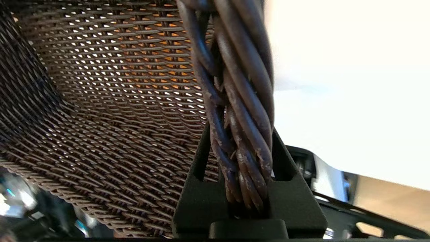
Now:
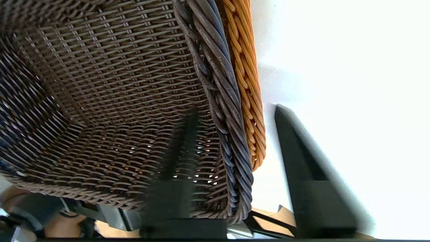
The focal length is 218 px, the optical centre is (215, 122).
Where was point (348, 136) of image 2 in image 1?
[380, 89]
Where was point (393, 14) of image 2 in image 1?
out of view
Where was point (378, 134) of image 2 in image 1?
[413, 83]
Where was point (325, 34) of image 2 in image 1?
out of view
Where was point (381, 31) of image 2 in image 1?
out of view
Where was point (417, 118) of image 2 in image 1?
out of view
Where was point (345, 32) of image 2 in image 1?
out of view
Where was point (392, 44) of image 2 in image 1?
out of view
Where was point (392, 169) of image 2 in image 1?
out of view
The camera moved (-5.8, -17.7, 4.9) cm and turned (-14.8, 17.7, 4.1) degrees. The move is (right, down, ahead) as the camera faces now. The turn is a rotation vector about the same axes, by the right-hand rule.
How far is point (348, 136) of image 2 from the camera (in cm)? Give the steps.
In image 1: (380, 89)
Lens distortion: small
With the camera's turn undone = (380, 89) rotated by (14.8, -17.7, -4.1) degrees = (295, 29)
Parallax in y = 29 - 136 = -107 px
Pixels from centre = 29 - 122 = -93 px
Depth = (focal length * move down - pixels from centre * move ahead) / parallax = (218 * (-17.7) - (-93) * 4.9) / (-107) = (-3858.6 - (-455.7)) / (-107) = -3402.9 / (-107) = 31.8 cm
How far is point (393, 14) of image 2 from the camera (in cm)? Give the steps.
In image 1: out of view, so can't triangulate
Estimated depth: about 23.9 cm
